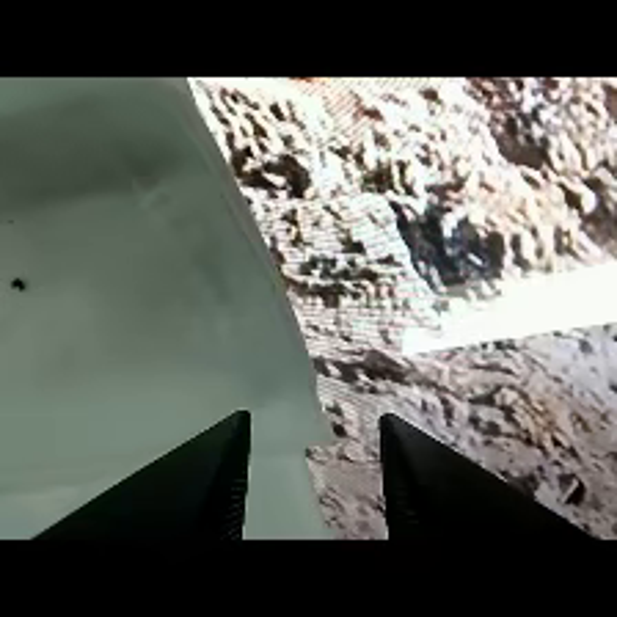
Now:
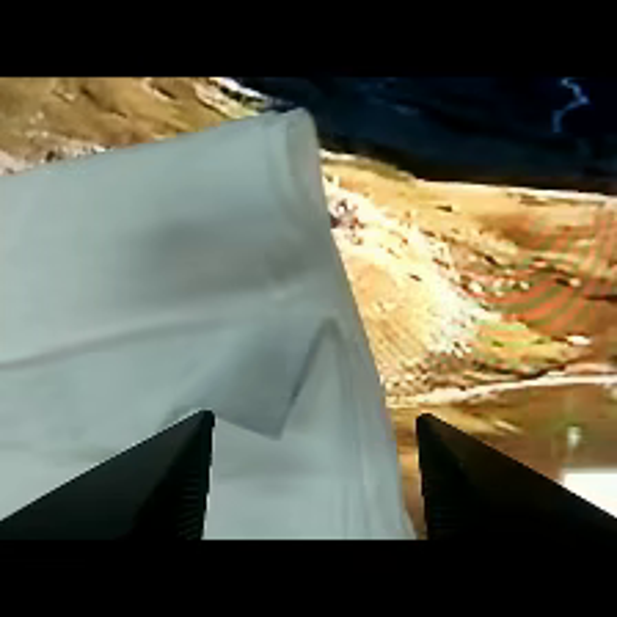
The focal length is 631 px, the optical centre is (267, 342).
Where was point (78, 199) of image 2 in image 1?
out of view
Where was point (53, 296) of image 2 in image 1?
out of view
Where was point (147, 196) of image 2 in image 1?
out of view
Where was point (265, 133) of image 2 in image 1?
out of view
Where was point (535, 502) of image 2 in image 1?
on the gripper
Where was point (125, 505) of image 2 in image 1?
on the gripper
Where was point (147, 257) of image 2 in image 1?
out of view
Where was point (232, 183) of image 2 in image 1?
out of view
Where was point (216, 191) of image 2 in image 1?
out of view
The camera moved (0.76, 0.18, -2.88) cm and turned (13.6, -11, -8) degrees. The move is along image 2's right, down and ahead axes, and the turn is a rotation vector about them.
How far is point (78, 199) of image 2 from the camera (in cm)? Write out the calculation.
In image 1: out of view, so can't triangulate
Depth by eye: about 22.9 cm
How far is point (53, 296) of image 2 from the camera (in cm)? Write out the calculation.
In image 1: out of view, so can't triangulate
Depth by eye: about 23.7 cm
